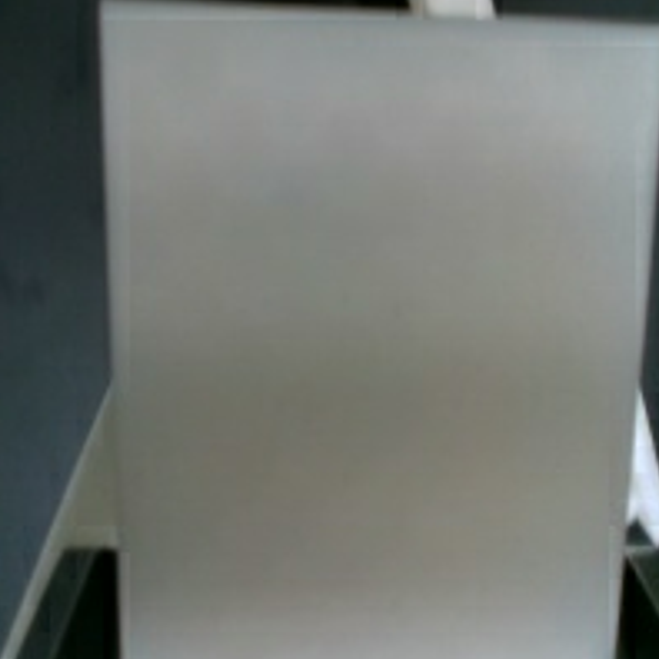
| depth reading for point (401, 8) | 21.0 cm. |
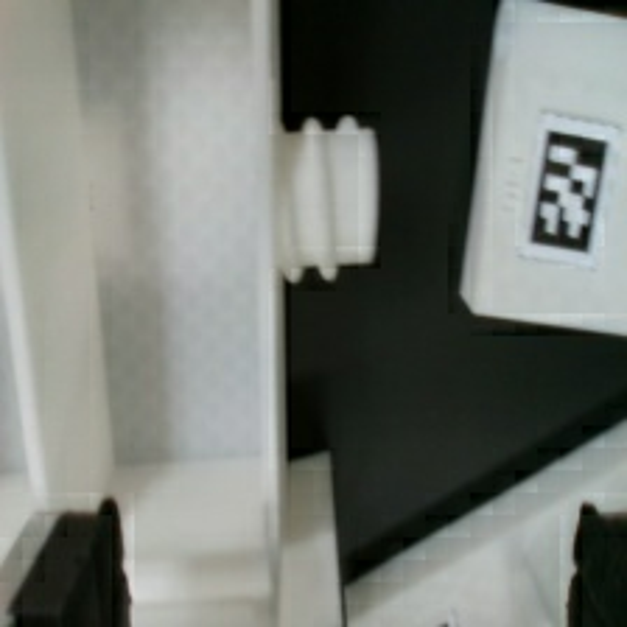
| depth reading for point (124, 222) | 14.0 cm. |
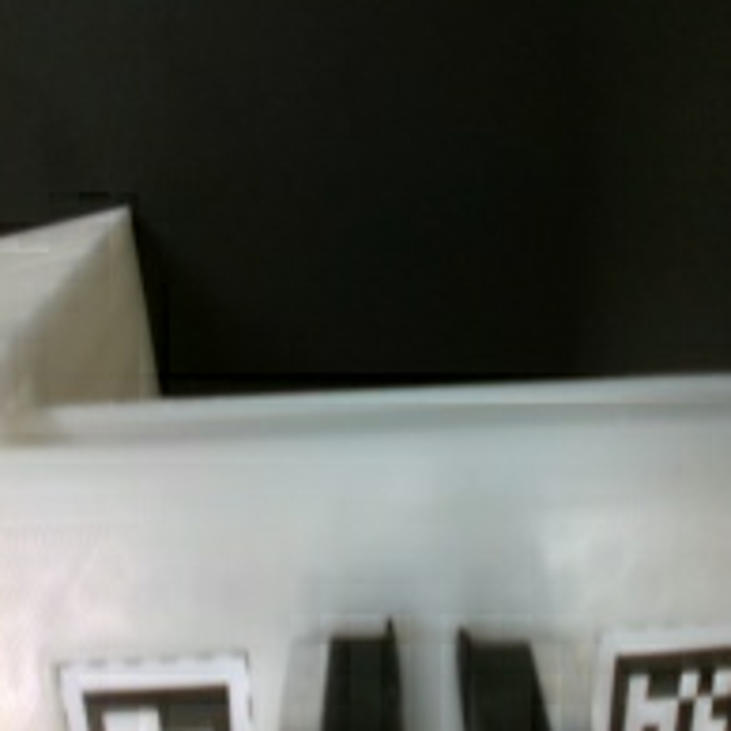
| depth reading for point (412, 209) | 13.0 cm. |
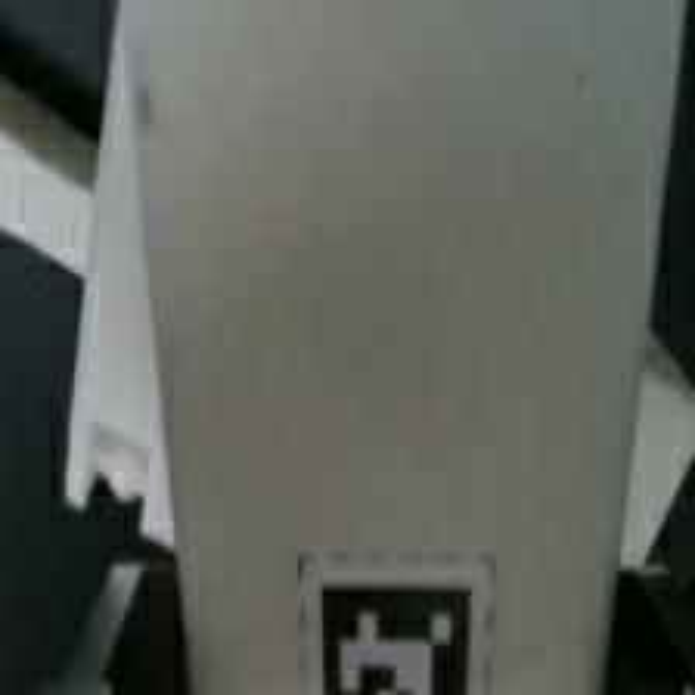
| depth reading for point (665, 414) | 10.1 cm. |
